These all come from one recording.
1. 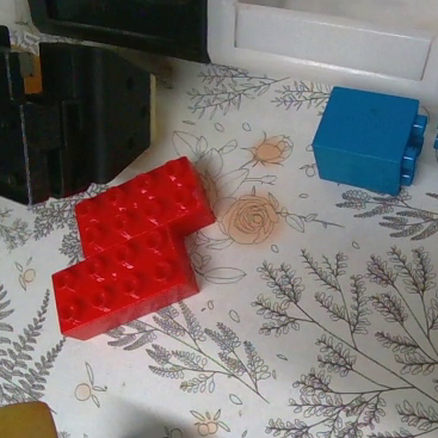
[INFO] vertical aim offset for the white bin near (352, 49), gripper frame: 63 millimetres up
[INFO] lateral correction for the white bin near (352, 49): Right
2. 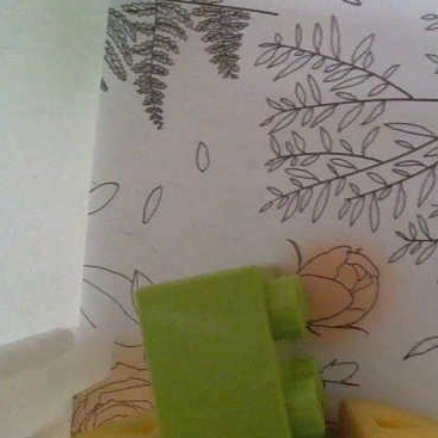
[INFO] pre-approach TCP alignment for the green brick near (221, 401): 7 millimetres left, then 22 millimetres up
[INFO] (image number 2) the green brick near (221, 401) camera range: 69 millimetres
